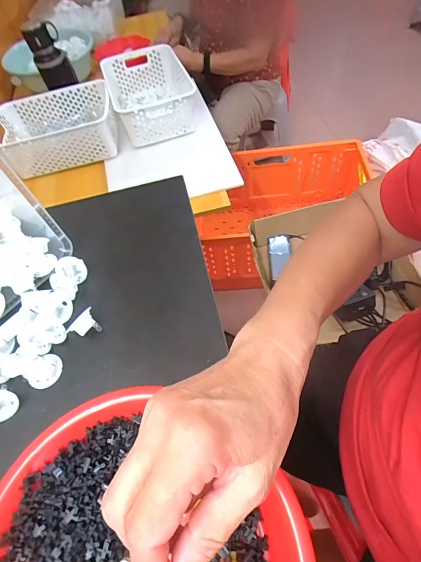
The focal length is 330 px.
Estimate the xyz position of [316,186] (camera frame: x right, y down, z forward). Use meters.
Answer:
(0.424, -0.374, 1.326)

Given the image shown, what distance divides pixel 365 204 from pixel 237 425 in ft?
0.747

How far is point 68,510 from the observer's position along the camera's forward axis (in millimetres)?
249

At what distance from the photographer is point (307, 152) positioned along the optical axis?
3.918ft

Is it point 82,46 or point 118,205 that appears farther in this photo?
point 82,46

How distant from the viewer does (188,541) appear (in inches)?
6.27

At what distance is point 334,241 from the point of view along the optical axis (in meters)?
0.272

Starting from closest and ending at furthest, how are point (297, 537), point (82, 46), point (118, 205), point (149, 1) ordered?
point (297, 537)
point (118, 205)
point (82, 46)
point (149, 1)

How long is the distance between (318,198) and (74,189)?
95.3cm

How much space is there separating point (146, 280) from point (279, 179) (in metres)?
1.070

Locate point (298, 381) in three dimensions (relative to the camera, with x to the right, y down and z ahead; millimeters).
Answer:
(52, 59, 196)

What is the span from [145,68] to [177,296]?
0.942 meters

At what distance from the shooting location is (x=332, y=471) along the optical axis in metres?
0.433

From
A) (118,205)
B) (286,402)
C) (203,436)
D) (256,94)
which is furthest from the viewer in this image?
(256,94)

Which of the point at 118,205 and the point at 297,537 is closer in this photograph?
the point at 297,537

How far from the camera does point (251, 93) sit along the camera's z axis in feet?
3.907

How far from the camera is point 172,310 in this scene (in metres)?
0.349

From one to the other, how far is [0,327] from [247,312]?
963 millimetres

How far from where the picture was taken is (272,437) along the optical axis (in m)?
0.169

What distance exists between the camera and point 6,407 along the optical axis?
30.1 centimetres

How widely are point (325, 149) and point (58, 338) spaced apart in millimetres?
1143

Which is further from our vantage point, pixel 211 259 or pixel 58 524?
pixel 211 259

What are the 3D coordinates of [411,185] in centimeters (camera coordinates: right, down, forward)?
(15.1, -7.2, 25.1)
